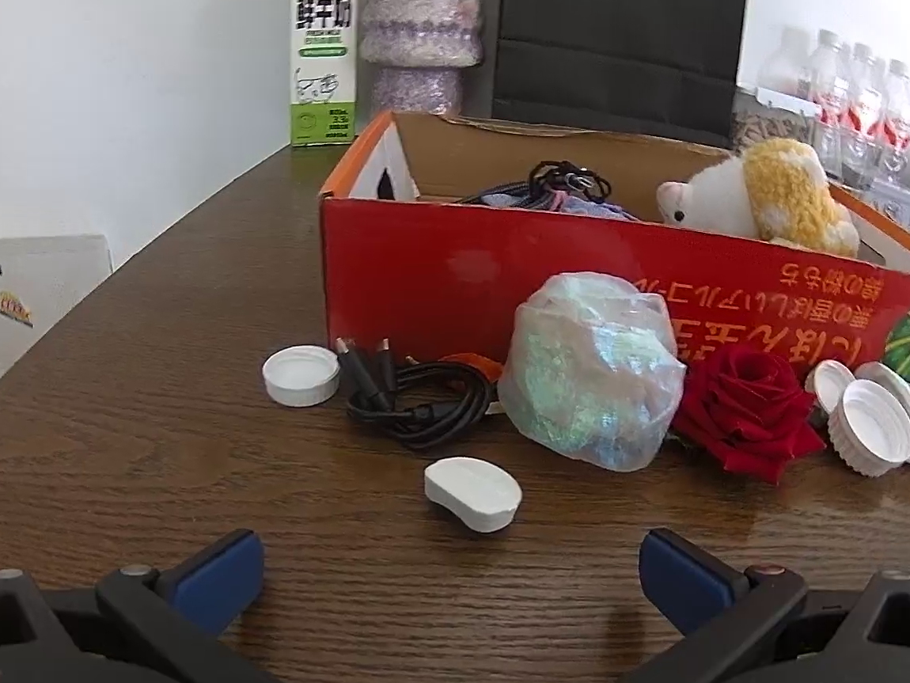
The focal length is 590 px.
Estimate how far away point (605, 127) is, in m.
0.56
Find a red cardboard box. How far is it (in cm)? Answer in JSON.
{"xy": [457, 270], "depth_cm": 21.3}
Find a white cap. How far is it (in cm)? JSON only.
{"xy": [301, 374], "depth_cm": 22.0}
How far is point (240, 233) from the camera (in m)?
0.37
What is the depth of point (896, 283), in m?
0.21
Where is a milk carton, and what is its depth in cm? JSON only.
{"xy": [322, 49], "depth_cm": 54.7}
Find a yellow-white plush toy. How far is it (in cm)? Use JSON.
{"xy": [759, 196], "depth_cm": 30.6}
